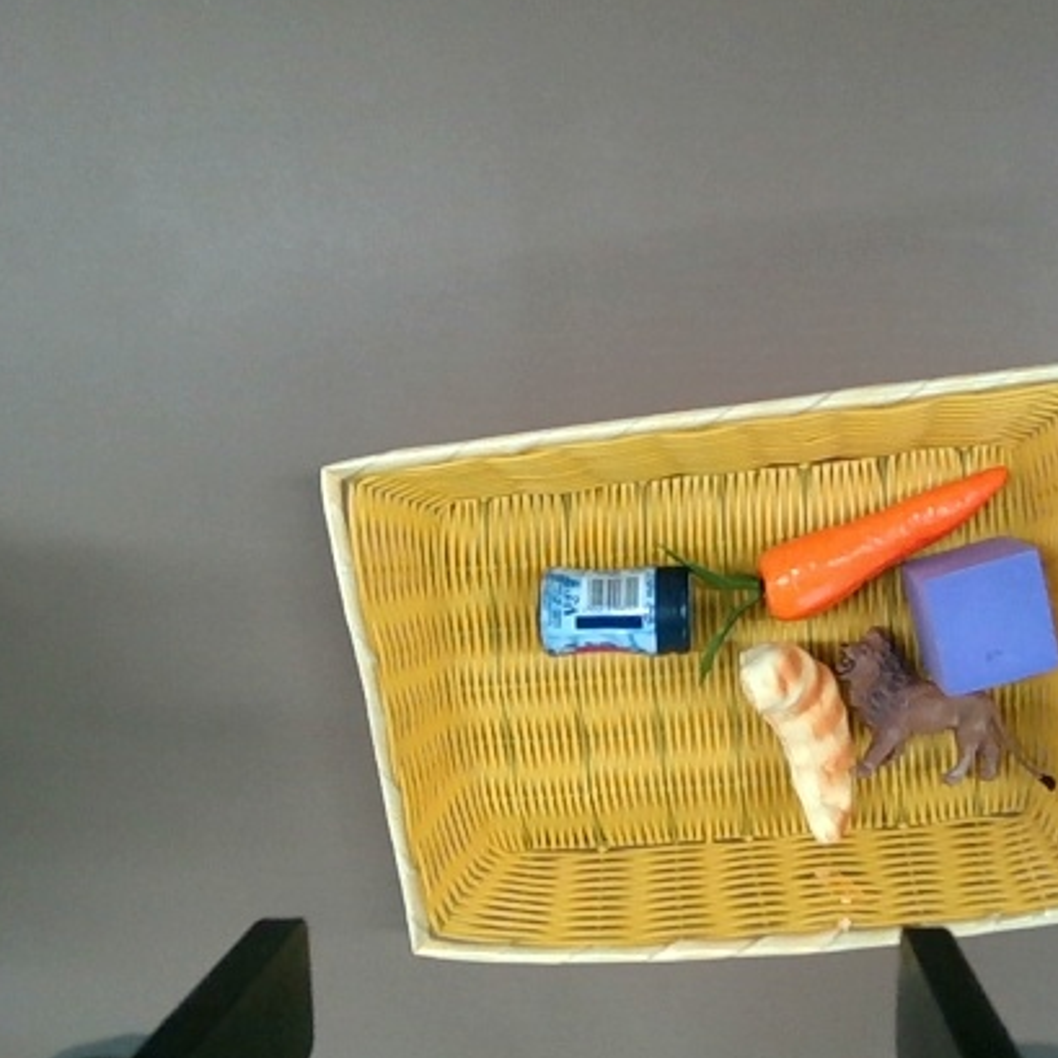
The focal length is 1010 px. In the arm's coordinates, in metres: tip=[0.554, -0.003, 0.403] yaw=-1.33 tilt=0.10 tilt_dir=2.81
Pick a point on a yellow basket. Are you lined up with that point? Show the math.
Yellow basket: at (466, 813)
Spot straight below the gripper: (695, 545)
Offset right in the picture ≈ -0.135 m
Offset up in the picture ≈ -0.157 m
Picture right, in the arm's axes = (cos(yaw), sin(yaw)) = (cos(-1.33), sin(-1.33)) = (0.238, -0.971)
Picture up, in the arm's axes = (-sin(yaw), cos(yaw)) = (0.971, 0.238)
Move = offset right * picture right + offset up * picture up = -0.135 * (0.238, -0.971) + (-0.157) * (0.971, 0.238) = (-0.185, 0.094) m
New position = tip + move = (0.554, -0.003) + (-0.185, 0.094) = (0.369, 0.091) m
Length of the move = sqrt((-0.185)^2 + 0.094^2) = 0.208 m
Lined up (within 0.02 m)? 0.208 >= 0.02, so no
